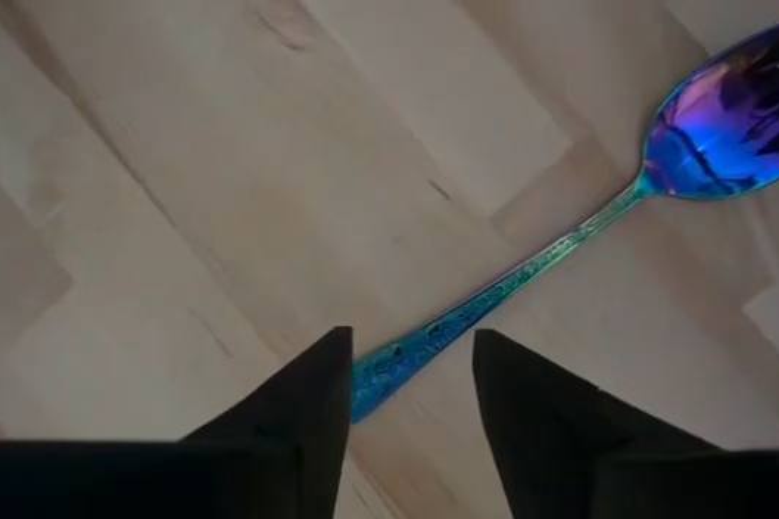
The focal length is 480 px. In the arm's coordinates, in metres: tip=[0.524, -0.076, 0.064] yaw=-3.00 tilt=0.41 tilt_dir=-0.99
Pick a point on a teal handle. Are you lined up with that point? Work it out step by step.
Teal handle: pixel (383, 369)
Going straight down, the gripper lands at: (439, 327)
Gap right in the picture ≈ -0.021 m
Gap up in the picture ≈ -0.016 m
Picture right, in the arm's axes = (cos(yaw), sin(yaw)) = (cos(-3.00), sin(-3.00)) = (-0.990, -0.141)
Picture up, in the arm's axes = (-sin(yaw), cos(yaw)) = (0.141, -0.990)
Move = gap right · picture right + gap up · picture up = -0.021 · (-0.990, -0.141) + (-0.016) · (0.141, -0.990) = (0.019, 0.019) m
Goal = tip + move = (0.524, -0.076) + (0.019, 0.019) = (0.543, -0.057) m
Distance to move = √(0.019² + 0.019²) = 0.027 m
Lined up (within 0.02 m)? 0.027 ≥ 0.02, so no
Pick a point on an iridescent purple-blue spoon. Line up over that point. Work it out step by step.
Iridescent purple-blue spoon: pixel (750, 118)
Going straight down, the gripper lands at: (439, 327)
Gap right in the picture ≈ 0.092 m
Gap up in the picture ≈ 0.063 m
Picture right, in the arm's axes = (cos(yaw), sin(yaw)) = (cos(-3.00), sin(-3.00)) = (-0.990, -0.141)
Picture up, in the arm's axes = (-sin(yaw), cos(yaw)) = (0.141, -0.990)
Move = gap right · picture right + gap up · picture up = 0.092 · (-0.990, -0.141) + 0.063 · (0.141, -0.990) = (-0.082, -0.075) m
Goal = tip + move = (0.524, -0.076) + (-0.082, -0.075) = (0.442, -0.151) m
Distance to move = √((-0.082)² + (-0.075)²) = 0.111 m
Lined up to begin with (within 0.02 m)? 0.111 ≥ 0.02, so no
